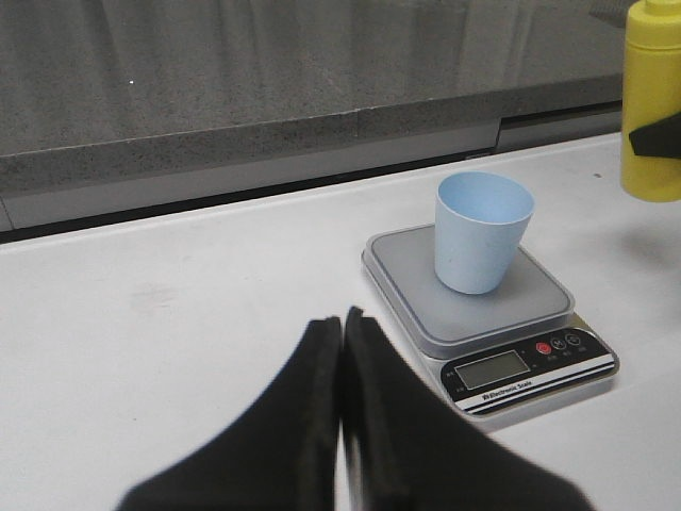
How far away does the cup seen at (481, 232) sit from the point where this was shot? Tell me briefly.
0.388 m or so.
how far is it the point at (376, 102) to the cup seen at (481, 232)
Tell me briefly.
They're about 0.270 m apart.
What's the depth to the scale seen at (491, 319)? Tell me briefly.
Around 0.417 m.
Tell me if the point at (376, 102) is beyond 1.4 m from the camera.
Nope.
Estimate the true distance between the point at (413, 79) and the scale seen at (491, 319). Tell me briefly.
~0.369 m
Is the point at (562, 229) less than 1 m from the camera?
Yep.
